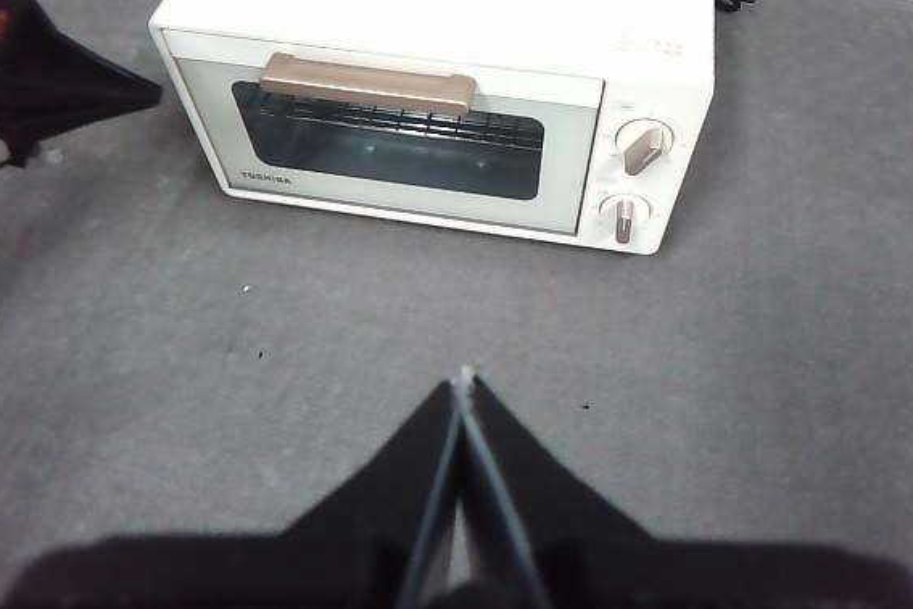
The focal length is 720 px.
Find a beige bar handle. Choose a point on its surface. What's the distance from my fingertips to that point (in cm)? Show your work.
Where the fingertips would meet: at (466, 395), depth ≈ 13.4 cm
Beige bar handle: at (295, 76), depth ≈ 45.3 cm
Forward = object depth − fingertip depth = 45.3 − 13.4 = 31.9 cm
Right of the fingertips ≈ -10.7 cm
Down from the fingertips ≈ -13.7 cm
Straight-line distance = √(forward² + right² + down²) = √(31.9² + (-10.7)² + (-13.7)²) = 36.3 cm
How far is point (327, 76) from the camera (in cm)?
45.3
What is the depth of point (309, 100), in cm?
50.9
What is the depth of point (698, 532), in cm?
48.5
